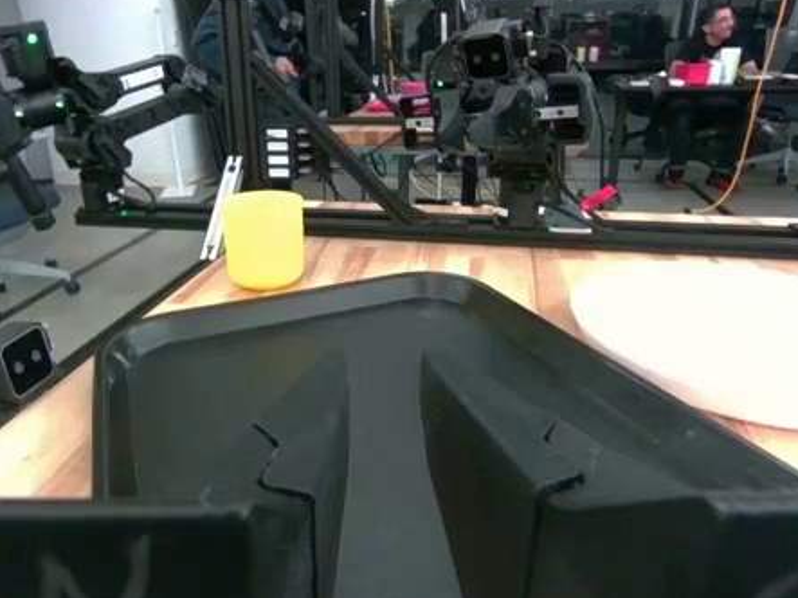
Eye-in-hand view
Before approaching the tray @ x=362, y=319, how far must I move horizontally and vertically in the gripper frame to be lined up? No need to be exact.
right 0.01m, down 0.17m
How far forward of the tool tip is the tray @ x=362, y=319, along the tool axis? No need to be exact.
0.40m
